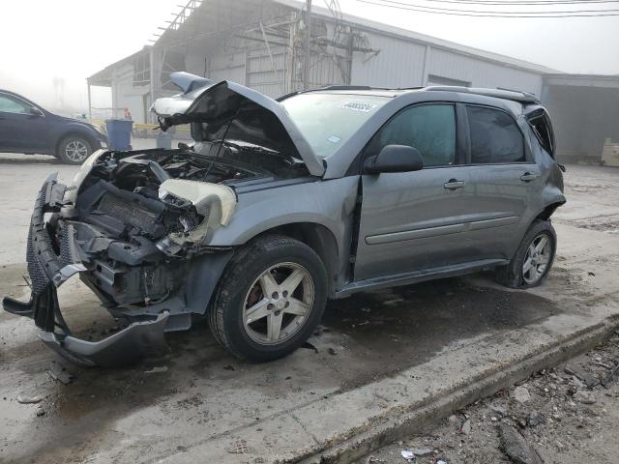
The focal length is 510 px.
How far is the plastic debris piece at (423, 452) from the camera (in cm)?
259.0
